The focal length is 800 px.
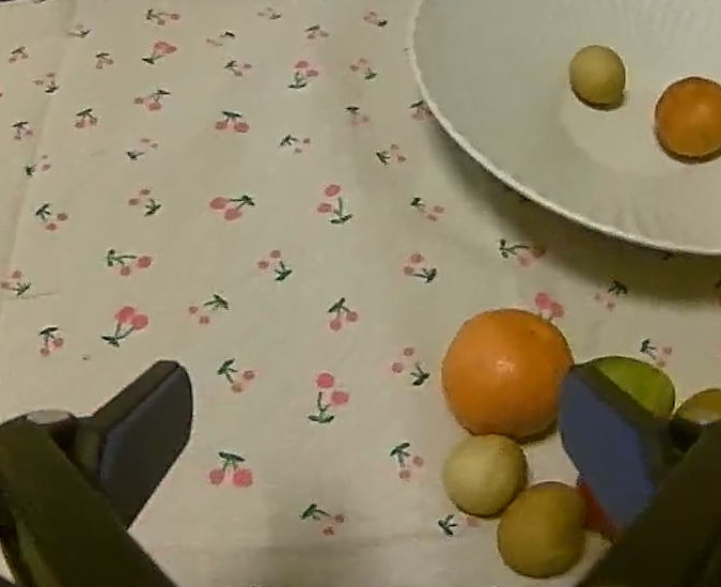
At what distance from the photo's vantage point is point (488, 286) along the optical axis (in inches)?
11.47

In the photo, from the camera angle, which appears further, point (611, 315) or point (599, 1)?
point (599, 1)

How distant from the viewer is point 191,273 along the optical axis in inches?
11.50

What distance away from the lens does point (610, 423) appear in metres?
0.116

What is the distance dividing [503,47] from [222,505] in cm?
23.4

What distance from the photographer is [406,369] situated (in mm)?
269

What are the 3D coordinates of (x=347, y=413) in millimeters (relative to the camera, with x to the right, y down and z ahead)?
(-4, 40, 261)

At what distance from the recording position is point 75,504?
0.079 m

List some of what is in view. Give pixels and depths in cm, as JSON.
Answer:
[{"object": "white ribbed plate", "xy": [495, 28], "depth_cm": 34.9}, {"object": "small orange fruit", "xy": [694, 116], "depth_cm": 31.4}]

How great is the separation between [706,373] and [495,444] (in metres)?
0.099

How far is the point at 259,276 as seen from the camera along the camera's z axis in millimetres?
292

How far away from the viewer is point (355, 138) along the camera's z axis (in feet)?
1.079

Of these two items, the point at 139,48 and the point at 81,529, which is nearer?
the point at 81,529

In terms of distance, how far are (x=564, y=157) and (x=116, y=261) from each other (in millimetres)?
185

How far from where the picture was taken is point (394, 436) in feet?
0.837

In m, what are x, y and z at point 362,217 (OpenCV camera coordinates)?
(0.001, -0.029, 0.302)

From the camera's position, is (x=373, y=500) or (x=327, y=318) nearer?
(x=373, y=500)

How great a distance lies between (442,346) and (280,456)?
0.221 feet
